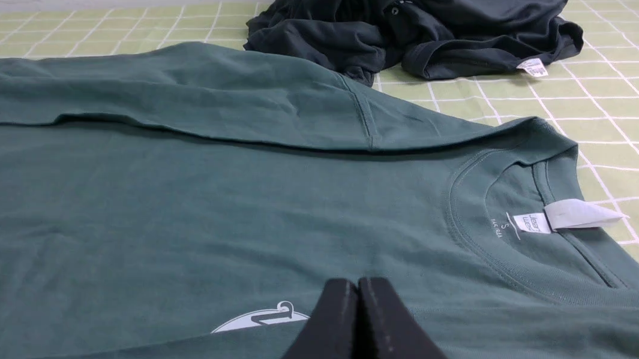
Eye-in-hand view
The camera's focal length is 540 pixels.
Prompt: Tell me if the point at (x=262, y=62) is nearer to the camera than 260 millimetres.
A) No
B) Yes
Response: A

Prompt: Which is further off, the point at (x=142, y=36) or the white neck label at pixel (x=575, y=214)?
A) the white neck label at pixel (x=575, y=214)
B) the point at (x=142, y=36)
Response: B

Prompt: Please estimate how far the white neck label at pixel (x=575, y=214) lies from the point at (x=262, y=62).
A) 147 millimetres
B) 280 millimetres
Response: B

Prompt: Along the viewing direction, how far away is the point at (x=378, y=151)?
A) 1792 millimetres
B) 867 millimetres
C) 3703 millimetres
D) 419 millimetres
Response: D

Prompt: Which one is deeper in the image, the point at (x=193, y=171) or the point at (x=504, y=45)?
A) the point at (x=193, y=171)
B) the point at (x=504, y=45)
Response: B

Prompt: Give me the depth of the point at (x=390, y=226).
A) 135 millimetres
B) 350 millimetres
C) 218 millimetres
Response: B

Prompt: please estimate depth for the point at (x=408, y=252)
A) 167 millimetres
B) 84 millimetres
C) 329 millimetres
Response: C

Prompt: Any idea how far the point at (x=142, y=36) is from the point at (x=504, y=45)?
A) 231 millimetres
B) 628 millimetres
C) 140 millimetres
D) 381 millimetres
Response: D

